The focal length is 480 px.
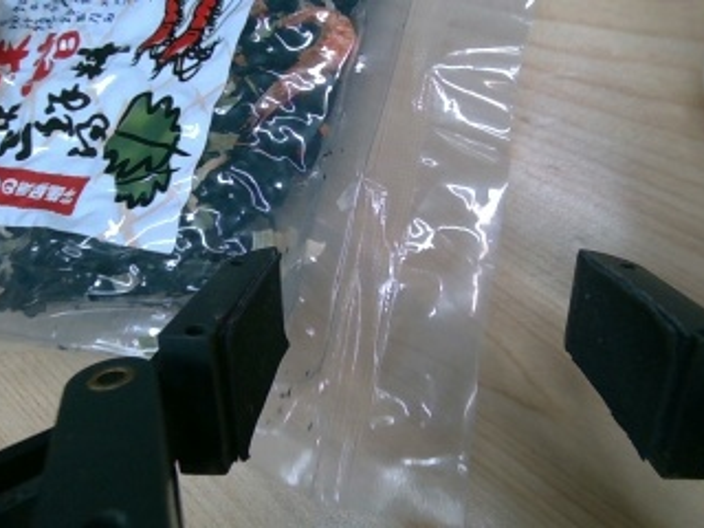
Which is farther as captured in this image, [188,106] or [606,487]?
[188,106]

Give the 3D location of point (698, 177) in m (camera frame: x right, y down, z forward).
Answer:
(0.087, -0.022, 0.113)

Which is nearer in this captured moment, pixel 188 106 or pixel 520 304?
pixel 520 304

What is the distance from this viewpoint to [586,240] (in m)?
0.12

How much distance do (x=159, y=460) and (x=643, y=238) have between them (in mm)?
114

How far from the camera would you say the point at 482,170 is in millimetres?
130

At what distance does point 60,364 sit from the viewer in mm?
154

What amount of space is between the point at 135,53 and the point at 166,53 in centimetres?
1.2

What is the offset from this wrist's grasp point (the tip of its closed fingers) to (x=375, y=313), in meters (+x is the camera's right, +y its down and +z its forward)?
(-0.010, 0.007, 0.017)

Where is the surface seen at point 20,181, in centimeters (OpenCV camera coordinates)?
(-9.9, -2.5, 15.0)

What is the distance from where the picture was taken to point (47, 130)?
0.505 feet

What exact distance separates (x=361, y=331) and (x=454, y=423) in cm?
3.3

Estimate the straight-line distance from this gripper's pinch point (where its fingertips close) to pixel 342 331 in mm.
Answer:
29

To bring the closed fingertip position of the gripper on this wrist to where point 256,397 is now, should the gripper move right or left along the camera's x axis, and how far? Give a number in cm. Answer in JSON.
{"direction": "left", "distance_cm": 3.3}

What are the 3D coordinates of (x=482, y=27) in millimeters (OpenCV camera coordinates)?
(40, -71, 141)

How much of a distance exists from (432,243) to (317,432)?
5.8 cm

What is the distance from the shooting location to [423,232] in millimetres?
130

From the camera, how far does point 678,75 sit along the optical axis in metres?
0.12

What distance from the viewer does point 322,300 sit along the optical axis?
5.28 inches

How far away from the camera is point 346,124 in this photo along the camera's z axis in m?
0.15

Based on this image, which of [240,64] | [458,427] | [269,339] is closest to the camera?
[269,339]

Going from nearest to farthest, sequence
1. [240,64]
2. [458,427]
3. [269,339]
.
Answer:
1. [269,339]
2. [458,427]
3. [240,64]

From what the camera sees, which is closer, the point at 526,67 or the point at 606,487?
the point at 606,487

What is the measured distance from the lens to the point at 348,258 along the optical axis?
0.443 feet

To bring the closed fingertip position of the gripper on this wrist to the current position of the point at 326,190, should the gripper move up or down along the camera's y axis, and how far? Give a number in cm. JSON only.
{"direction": "up", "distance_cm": 2.8}

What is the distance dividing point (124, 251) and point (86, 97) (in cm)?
5.8
